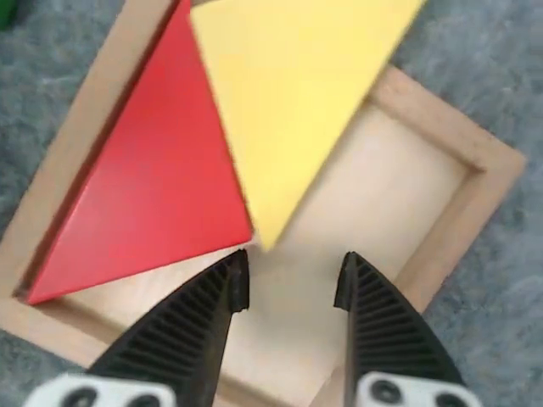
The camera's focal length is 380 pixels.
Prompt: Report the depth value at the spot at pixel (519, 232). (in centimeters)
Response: 12.9 centimeters.

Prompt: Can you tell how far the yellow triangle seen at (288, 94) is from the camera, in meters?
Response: 0.120 meters.

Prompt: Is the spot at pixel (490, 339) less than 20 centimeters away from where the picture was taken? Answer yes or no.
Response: Yes.

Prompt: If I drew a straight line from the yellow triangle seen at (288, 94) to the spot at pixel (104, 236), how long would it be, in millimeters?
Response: 75 millimeters.

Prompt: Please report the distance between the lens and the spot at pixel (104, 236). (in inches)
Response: 4.9 inches.

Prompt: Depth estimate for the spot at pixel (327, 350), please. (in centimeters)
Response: 13.8 centimeters.

